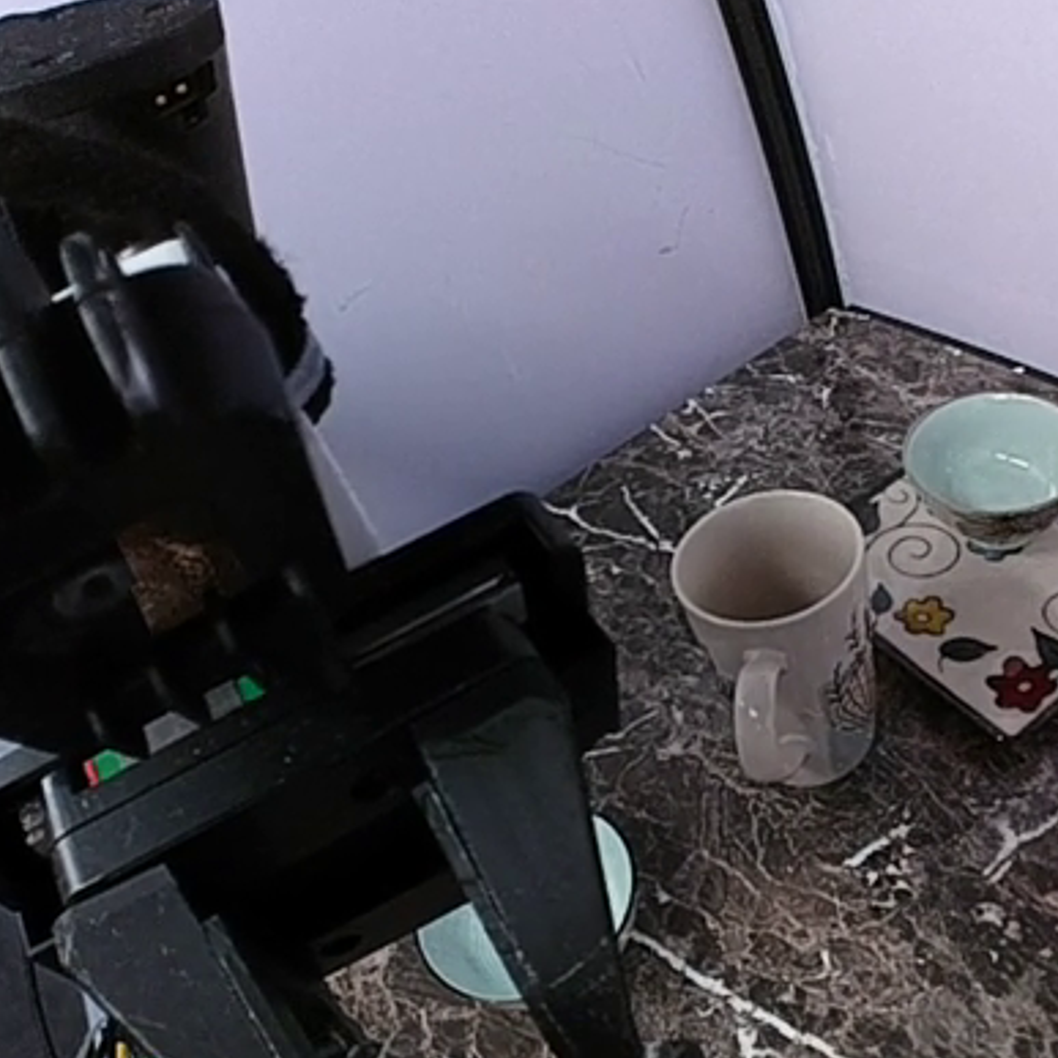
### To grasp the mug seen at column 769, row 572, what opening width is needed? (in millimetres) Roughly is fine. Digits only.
74

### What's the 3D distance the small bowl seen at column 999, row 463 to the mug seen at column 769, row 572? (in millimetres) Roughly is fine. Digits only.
206

